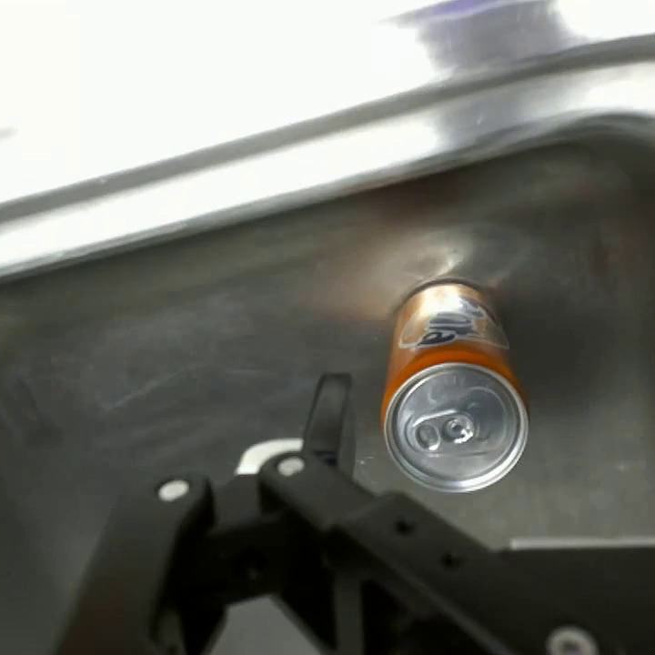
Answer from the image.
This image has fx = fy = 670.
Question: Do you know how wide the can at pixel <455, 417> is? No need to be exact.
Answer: 5 cm.

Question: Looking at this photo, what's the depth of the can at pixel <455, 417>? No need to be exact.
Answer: 24 cm.

